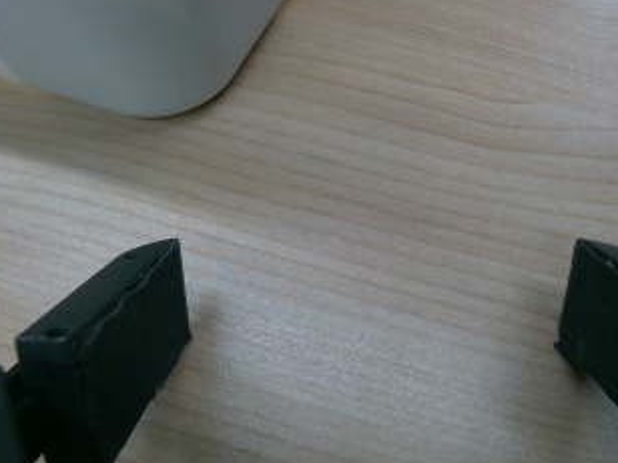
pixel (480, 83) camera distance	132 mm
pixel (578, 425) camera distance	86 mm
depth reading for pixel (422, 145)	122 mm
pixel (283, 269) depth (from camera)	106 mm
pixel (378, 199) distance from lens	114 mm
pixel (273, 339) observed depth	99 mm
